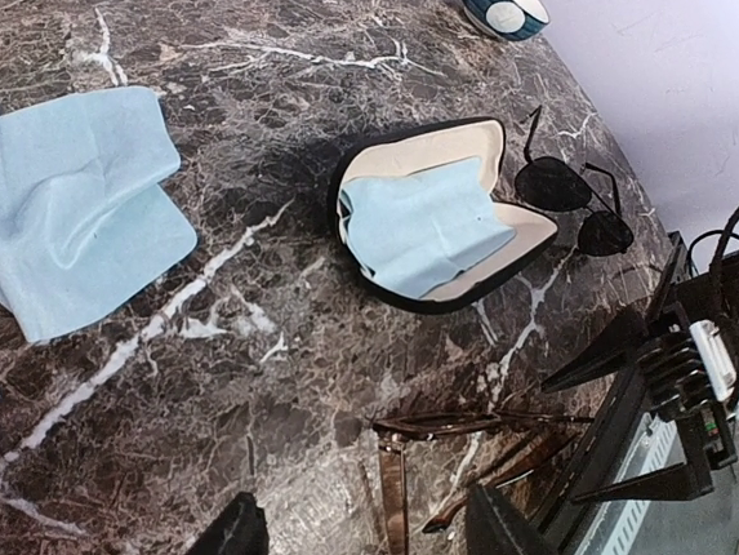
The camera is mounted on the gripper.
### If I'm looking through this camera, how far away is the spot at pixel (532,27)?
41.9 cm.

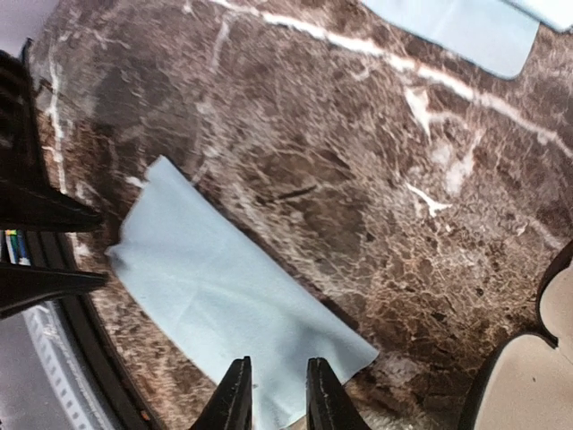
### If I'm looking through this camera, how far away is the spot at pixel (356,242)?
11.0 cm.

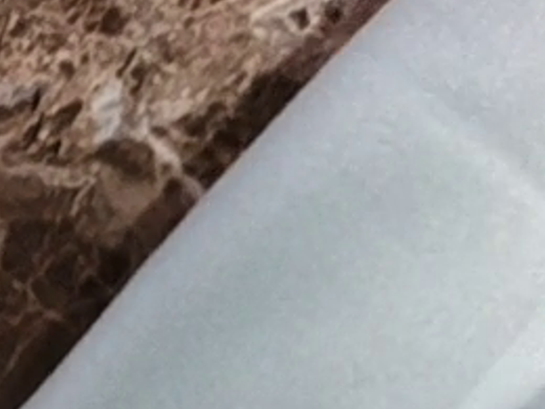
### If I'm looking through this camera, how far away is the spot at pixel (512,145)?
8.4 cm.

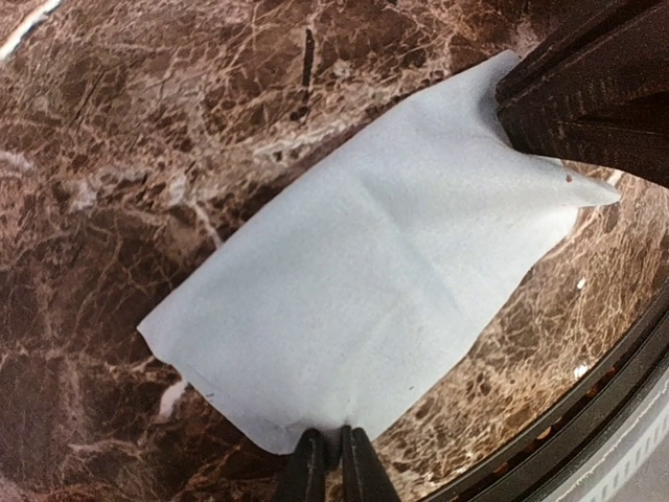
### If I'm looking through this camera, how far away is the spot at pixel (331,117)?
8.6 cm.

